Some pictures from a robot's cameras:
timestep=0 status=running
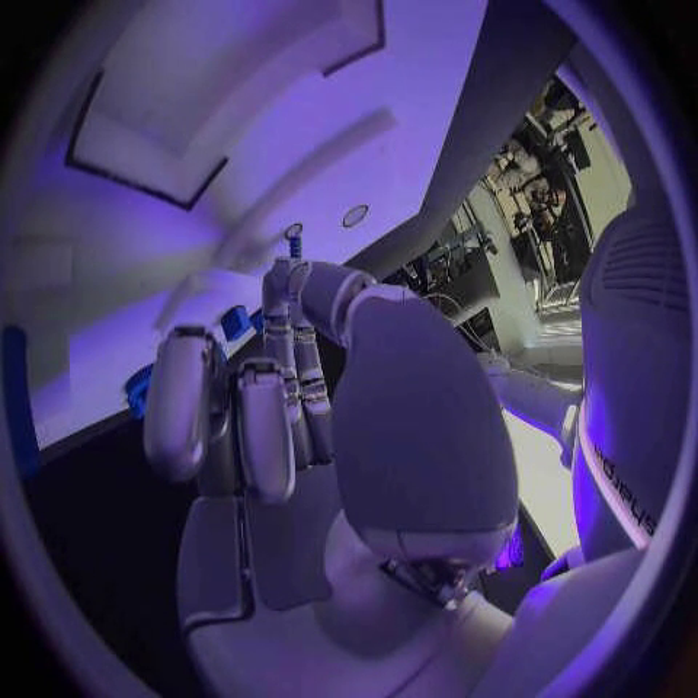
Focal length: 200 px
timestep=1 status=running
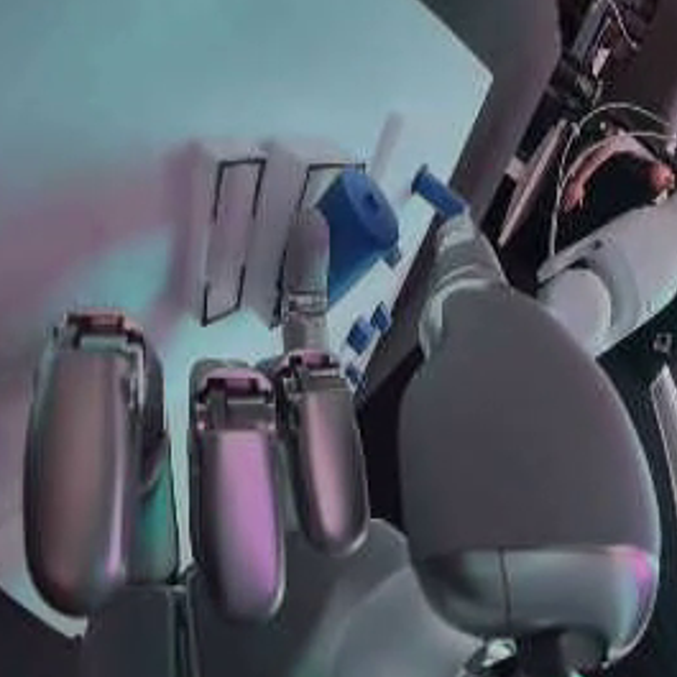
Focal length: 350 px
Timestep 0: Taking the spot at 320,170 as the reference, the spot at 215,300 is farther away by 0.05 metres.
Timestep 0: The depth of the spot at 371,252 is 0.27 metres.
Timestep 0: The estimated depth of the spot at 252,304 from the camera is 0.16 metres.
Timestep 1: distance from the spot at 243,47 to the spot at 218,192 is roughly 0.04 metres
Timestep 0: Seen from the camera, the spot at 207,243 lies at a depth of 0.08 metres.
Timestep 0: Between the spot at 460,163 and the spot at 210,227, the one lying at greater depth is the spot at 460,163.
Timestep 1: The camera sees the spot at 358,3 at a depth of 0.11 metres.
